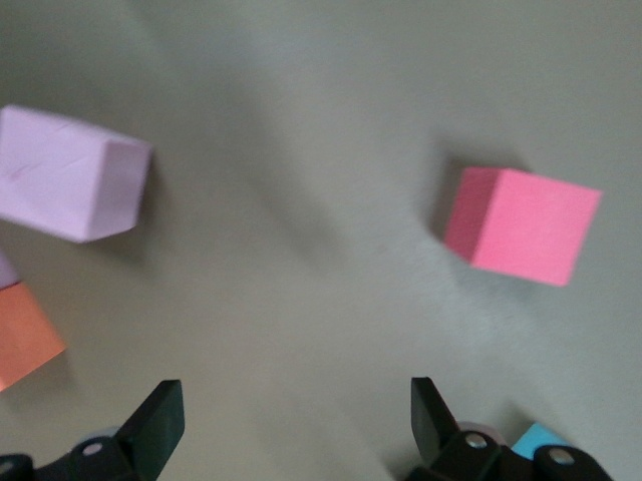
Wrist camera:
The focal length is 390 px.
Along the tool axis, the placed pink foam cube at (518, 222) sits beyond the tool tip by 0.066 meters.
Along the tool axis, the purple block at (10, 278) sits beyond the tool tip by 0.128 meters.
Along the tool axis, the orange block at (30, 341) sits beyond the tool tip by 0.116 meters.
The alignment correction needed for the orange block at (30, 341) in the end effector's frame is 0.202 meters left and 0.026 meters down.
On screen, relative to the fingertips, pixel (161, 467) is lower.
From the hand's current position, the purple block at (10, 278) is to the left.
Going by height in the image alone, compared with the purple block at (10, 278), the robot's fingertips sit lower.
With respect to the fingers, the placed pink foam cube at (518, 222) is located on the right.
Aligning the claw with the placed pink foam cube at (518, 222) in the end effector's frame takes 0.124 meters right and 0.063 meters up.
